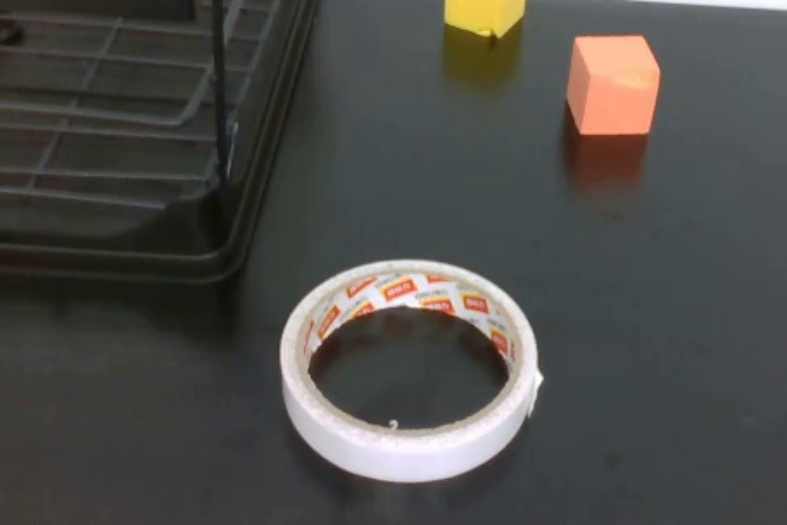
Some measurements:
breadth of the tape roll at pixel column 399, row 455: 9 centimetres
